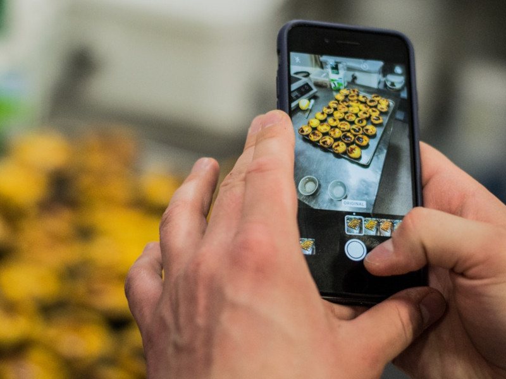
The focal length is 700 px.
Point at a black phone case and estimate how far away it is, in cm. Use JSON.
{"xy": [415, 149], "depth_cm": 35.0}
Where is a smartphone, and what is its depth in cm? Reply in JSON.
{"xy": [350, 149], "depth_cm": 34.3}
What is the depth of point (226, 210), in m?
0.27
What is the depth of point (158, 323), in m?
0.28
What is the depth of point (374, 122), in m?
0.35
